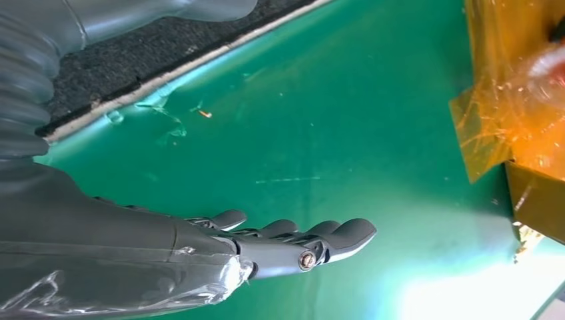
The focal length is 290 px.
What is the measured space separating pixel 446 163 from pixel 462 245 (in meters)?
0.104

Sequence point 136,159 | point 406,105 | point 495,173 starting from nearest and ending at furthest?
point 136,159 → point 406,105 → point 495,173

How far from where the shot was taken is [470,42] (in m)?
0.256

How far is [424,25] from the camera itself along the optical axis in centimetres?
22.2

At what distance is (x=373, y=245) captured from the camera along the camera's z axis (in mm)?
232

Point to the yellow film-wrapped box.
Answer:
(526, 127)

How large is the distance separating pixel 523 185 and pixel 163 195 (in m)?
0.376

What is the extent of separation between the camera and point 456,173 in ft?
0.911

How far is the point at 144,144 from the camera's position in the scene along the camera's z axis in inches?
5.27

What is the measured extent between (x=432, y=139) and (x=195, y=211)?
209mm

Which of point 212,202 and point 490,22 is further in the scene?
point 490,22

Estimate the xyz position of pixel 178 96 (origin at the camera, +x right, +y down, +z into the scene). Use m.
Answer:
(-0.050, -0.033, 0.138)

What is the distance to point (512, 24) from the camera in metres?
0.277

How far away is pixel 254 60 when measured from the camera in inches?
6.11

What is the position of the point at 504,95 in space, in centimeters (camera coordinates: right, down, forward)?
(23.1, -7.1, 29.4)

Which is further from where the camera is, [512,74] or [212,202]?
[512,74]

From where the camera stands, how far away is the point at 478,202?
0.309 m

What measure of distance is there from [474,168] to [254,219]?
248 mm
